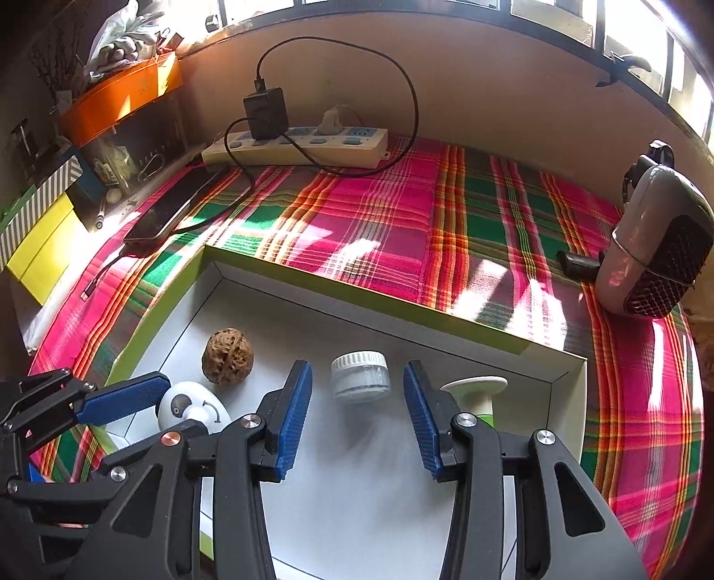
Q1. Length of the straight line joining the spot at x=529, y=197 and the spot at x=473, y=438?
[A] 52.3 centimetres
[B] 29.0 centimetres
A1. [B]

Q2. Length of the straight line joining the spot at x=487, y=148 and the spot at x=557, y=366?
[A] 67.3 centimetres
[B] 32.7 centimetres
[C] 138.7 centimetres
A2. [B]

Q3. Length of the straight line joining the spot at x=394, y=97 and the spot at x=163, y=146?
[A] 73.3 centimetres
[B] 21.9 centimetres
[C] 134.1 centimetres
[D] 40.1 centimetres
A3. [D]

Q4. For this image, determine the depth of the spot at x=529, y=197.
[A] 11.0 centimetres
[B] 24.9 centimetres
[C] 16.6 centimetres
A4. [B]

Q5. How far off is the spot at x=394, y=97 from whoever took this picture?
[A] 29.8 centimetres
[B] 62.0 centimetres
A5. [A]

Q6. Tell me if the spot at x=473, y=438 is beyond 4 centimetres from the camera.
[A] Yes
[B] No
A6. [A]

